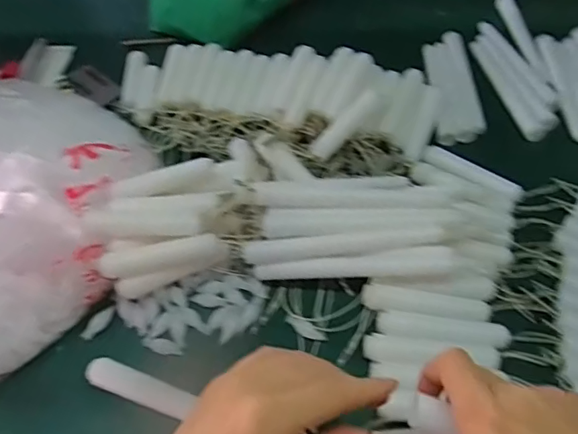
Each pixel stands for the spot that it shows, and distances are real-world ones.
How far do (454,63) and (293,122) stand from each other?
0.200 metres

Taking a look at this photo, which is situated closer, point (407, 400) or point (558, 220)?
point (407, 400)

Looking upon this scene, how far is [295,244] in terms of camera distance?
0.400 m

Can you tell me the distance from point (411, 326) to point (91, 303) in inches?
9.74

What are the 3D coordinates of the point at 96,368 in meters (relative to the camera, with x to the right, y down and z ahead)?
(-0.137, 0.108, 0.367)

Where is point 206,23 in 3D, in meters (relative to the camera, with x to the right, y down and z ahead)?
(-0.094, -0.220, 0.587)

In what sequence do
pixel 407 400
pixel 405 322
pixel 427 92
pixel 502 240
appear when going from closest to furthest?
pixel 407 400 < pixel 405 322 < pixel 502 240 < pixel 427 92

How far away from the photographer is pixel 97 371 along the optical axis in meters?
0.367

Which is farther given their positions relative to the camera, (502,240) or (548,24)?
(548,24)

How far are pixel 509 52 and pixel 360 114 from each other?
0.677 feet

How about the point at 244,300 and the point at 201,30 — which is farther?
the point at 201,30

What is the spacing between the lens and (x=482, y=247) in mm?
383

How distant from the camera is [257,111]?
0.504 metres

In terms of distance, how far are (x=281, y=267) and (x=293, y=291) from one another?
24 millimetres

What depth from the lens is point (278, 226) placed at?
0.399 metres

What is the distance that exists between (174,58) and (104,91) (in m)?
0.089

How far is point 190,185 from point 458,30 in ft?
1.148

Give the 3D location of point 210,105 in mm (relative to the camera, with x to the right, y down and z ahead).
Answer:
(-79, -111, 516)

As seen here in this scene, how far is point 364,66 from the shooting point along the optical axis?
1.651ft

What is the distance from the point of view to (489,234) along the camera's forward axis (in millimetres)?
395

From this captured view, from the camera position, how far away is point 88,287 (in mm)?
403

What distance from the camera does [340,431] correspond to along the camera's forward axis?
258 mm

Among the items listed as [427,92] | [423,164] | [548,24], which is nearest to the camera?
[423,164]
